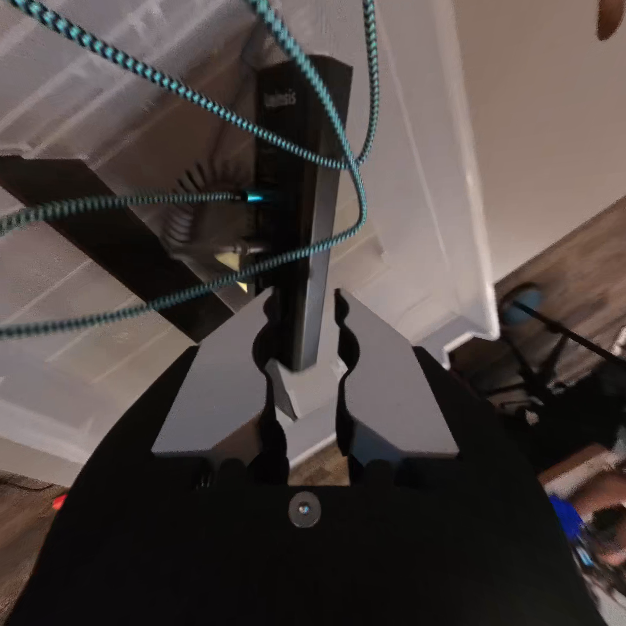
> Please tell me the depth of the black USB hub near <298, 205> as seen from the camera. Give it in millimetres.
125 mm.
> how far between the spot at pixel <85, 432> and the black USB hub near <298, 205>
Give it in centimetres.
22.7 cm.
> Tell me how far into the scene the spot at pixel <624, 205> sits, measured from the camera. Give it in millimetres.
1326 mm.
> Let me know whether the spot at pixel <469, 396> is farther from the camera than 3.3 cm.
Yes.
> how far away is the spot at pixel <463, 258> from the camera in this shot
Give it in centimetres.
15.3 cm.
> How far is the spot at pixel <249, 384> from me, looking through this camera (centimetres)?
8.0 cm.
